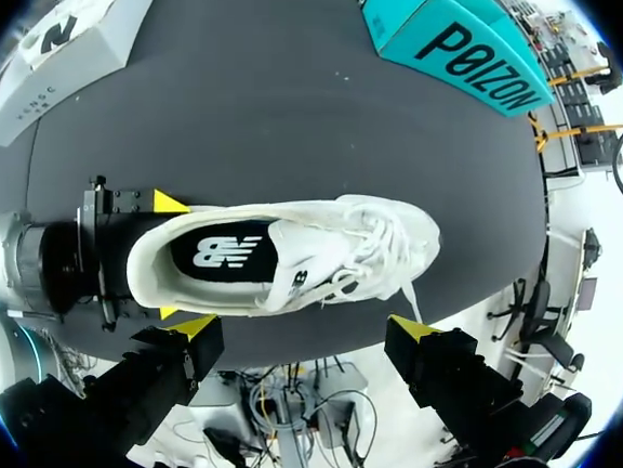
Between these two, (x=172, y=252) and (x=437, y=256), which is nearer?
(x=172, y=252)

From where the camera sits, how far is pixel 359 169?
0.255m

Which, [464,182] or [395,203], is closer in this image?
[395,203]

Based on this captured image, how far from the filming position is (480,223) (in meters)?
0.317

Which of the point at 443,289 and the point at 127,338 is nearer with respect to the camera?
the point at 127,338

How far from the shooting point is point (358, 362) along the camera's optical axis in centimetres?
112.6

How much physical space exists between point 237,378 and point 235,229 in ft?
3.122

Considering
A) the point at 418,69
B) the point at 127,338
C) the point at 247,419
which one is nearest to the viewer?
the point at 127,338

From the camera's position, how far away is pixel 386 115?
0.261m

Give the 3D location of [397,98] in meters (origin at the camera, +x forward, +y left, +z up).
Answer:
(0.265, -0.121, 0.191)

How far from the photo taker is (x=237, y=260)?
19.4cm

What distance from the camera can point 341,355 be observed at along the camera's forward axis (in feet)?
3.254

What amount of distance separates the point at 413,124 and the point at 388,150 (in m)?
0.068

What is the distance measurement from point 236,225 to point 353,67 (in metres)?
0.256

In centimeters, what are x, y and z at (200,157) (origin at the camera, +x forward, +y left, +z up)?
(21.2, 11.6, 8.1)

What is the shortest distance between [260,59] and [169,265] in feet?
0.838

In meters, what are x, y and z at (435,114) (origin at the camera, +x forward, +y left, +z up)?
(0.283, -0.193, 0.186)

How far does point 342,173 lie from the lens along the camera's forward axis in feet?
0.820

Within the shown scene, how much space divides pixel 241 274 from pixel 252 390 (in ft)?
3.069

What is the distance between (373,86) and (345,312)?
0.296 metres

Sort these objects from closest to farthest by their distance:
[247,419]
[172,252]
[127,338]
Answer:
[172,252]
[127,338]
[247,419]

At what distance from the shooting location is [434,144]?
283 mm

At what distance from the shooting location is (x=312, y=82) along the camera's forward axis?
23.5 cm
